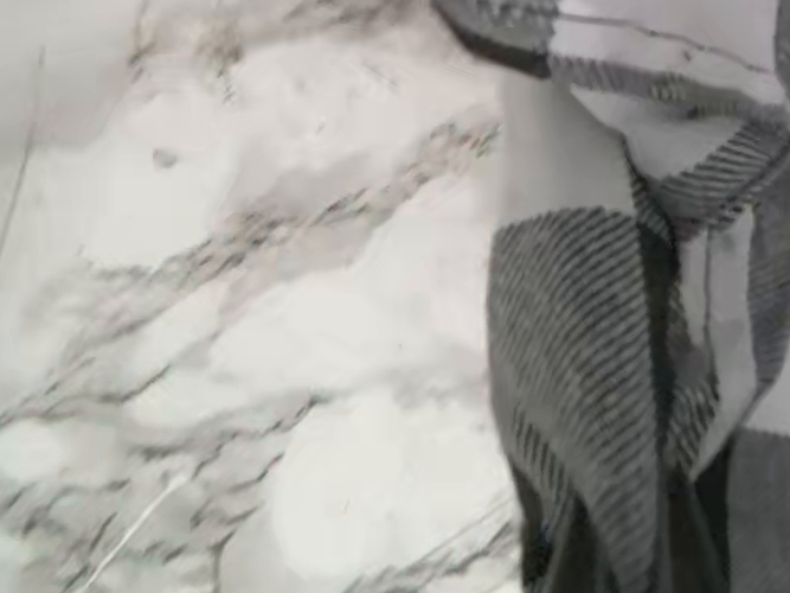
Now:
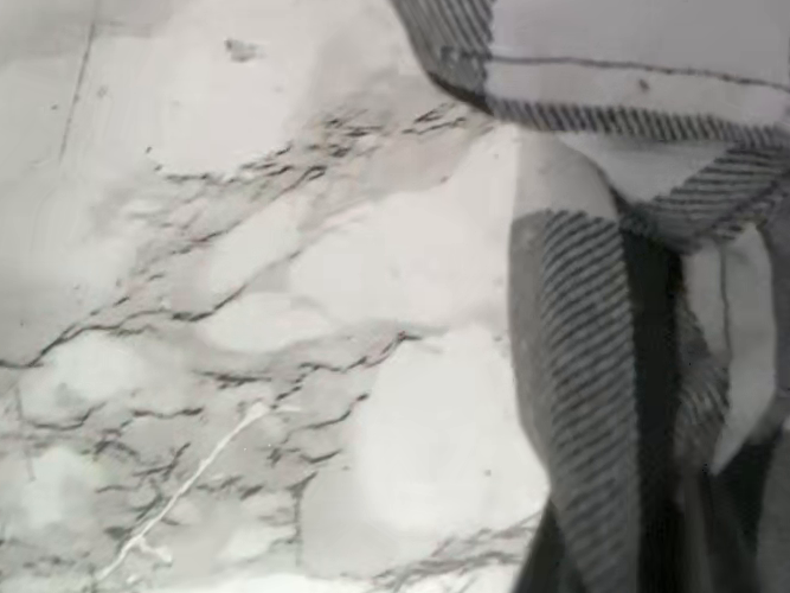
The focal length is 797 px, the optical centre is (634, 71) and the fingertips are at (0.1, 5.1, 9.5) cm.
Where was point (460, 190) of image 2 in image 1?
[364, 270]
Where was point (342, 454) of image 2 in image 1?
[258, 512]
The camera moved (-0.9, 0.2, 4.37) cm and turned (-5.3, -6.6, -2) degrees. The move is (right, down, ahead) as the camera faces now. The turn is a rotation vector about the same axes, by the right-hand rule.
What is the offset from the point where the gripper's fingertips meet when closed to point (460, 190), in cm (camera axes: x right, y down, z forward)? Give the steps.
Match in image 1: (364, 270)
Lens distortion: small, but non-square pixels can throw off triangulation
Depth by eye: about 18.9 cm
Right of the camera: about -4.1 cm
Down from the camera: about 2.6 cm
Offset = (right, down, depth) - fingertips = (-4.1, 2.6, 18.9) - (0.1, 5.1, 9.5) = (-4.2, -2.5, 9.4) cm
If I closed now, would that point be between the fingertips? no
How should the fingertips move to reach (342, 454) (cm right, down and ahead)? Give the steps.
Match in image 1: (258, 512)
Lens distortion: small, but non-square pixels can throw off triangulation
Depth by eye: about 18.4 cm
Right of the camera: about -6.8 cm
Down from the camera: about 8.2 cm
Offset = (right, down, depth) - fingertips = (-6.8, 8.2, 18.4) - (0.1, 5.1, 9.5) = (-6.9, 3.1, 8.9) cm
If I closed now, would that point be between the fingertips? no
